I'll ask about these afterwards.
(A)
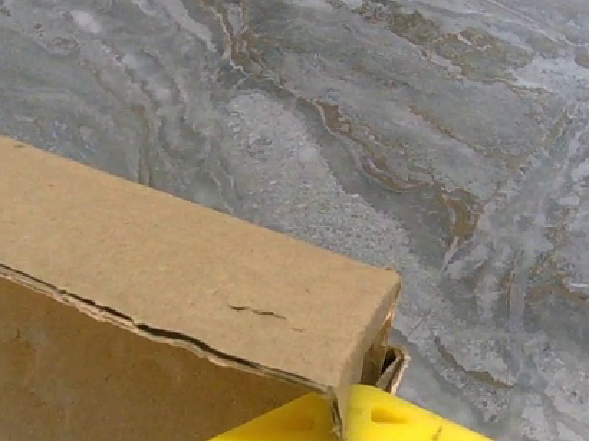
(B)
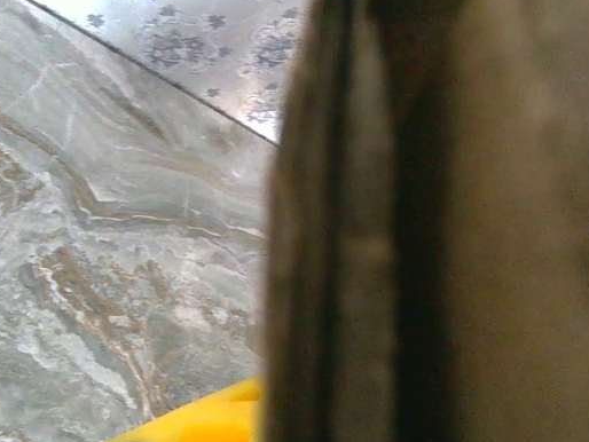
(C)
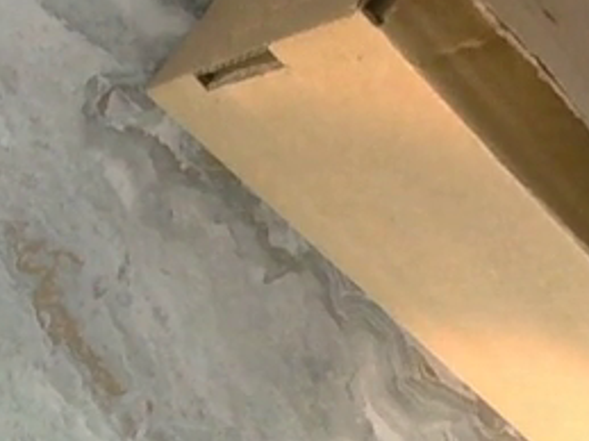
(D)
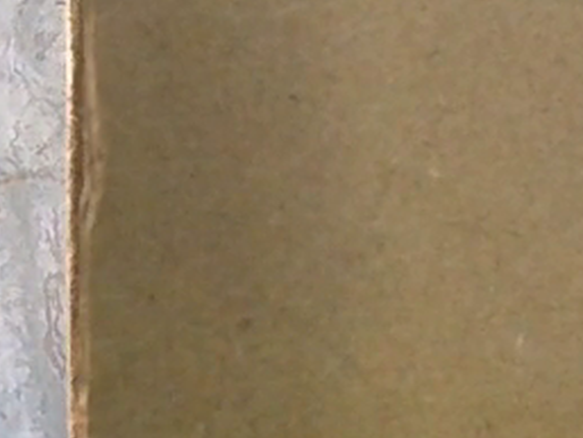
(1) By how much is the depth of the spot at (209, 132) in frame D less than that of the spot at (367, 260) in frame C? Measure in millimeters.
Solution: 276 millimetres
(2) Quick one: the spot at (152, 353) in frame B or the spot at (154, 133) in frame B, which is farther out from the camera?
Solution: the spot at (154, 133) in frame B
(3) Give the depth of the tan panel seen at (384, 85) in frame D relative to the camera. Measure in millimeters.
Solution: 68 millimetres
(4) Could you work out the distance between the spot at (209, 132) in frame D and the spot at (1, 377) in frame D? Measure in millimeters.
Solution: 201 millimetres
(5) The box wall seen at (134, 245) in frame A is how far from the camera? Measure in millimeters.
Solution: 101 millimetres
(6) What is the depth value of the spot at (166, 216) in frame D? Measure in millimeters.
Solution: 68 millimetres
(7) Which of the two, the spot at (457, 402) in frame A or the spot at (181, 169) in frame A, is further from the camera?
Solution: the spot at (181, 169) in frame A
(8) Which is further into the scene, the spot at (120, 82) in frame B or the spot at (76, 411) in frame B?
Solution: the spot at (120, 82) in frame B
